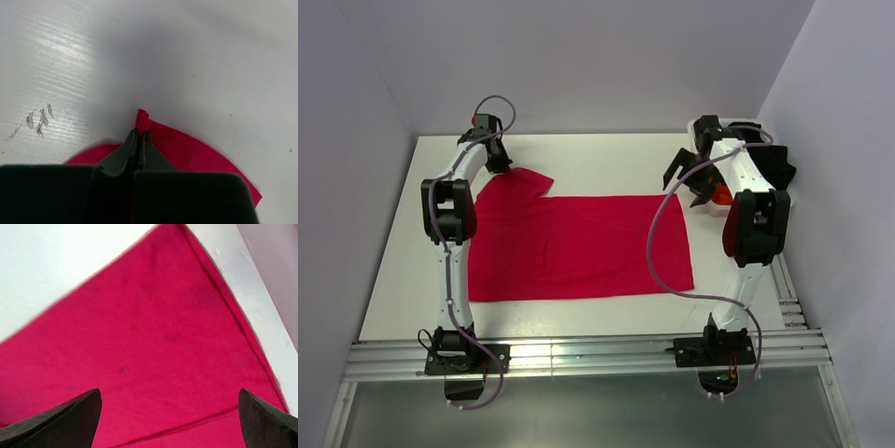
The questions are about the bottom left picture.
> Need the left-right offset of the red shirt seen at column 147, row 341 wrt the fingertips. Tell me briefly.
0.026 metres to the left, roughly.
> How much approach distance remains between the fingertips and the red shirt seen at column 147, row 341? Tell me briefly.
Close to 0.098 metres.
